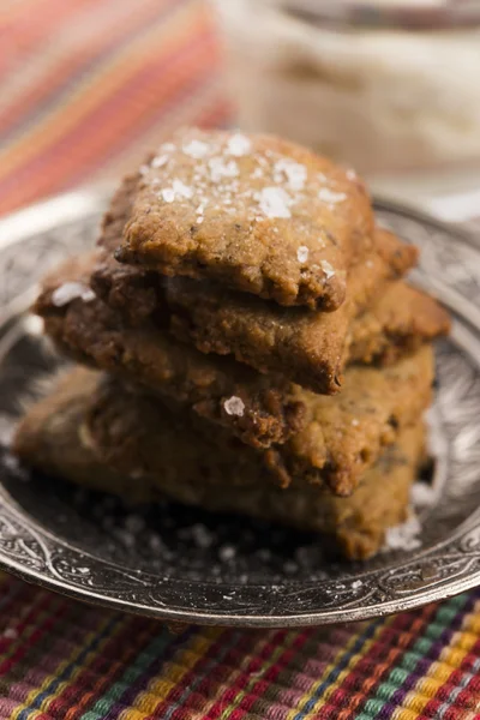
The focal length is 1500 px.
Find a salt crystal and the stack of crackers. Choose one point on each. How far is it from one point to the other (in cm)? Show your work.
Salt crystal: pixel (71, 293), depth: about 26.9 cm
Stack of crackers: pixel (243, 342), depth: about 24.7 cm
Difference across the image: about 3.2 cm
Depth difference = 26.9 - 24.7 = 2.2 cm
Total distance = sqrt(difference across the image^2 + depth difference^2) = sqrt(3.2^2 + 2.2^2) = 3.9 cm
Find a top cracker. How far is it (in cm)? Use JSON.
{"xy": [246, 217], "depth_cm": 24.8}
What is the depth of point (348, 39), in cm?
35.6
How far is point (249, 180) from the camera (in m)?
0.258
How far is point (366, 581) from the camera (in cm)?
25.0
